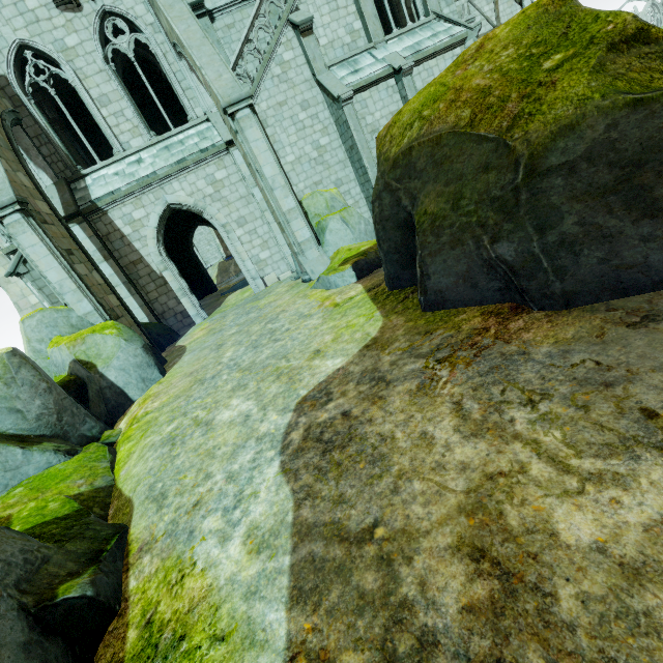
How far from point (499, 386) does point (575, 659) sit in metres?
1.94

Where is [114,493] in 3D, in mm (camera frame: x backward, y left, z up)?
(-5090, 3332, -2489)

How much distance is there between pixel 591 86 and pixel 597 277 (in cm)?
203

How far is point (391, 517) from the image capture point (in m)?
2.44

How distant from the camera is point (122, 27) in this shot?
12.5m

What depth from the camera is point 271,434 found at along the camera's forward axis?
13.6ft

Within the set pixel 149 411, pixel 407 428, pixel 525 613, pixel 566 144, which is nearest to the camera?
pixel 525 613

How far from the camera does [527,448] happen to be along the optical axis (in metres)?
2.43

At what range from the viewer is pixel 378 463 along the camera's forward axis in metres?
2.94

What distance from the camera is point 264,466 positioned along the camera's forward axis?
3.64 meters

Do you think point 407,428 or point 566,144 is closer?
point 407,428

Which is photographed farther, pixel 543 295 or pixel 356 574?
pixel 543 295

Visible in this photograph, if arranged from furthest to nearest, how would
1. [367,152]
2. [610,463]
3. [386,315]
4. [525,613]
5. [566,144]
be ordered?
1. [367,152]
2. [386,315]
3. [566,144]
4. [610,463]
5. [525,613]

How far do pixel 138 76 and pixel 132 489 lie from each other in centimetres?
2173

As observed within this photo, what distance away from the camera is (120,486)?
507 centimetres

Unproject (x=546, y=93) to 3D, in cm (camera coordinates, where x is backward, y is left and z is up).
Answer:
(-391, -254, 281)

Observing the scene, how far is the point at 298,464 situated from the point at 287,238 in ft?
33.0

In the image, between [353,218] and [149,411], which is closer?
[149,411]

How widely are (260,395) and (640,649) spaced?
4.61 m

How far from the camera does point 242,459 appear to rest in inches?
155

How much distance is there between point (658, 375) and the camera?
8.09ft

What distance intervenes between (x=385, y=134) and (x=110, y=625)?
25.9 feet

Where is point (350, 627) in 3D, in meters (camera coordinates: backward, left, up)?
(-1.94, -0.11, -1.73)
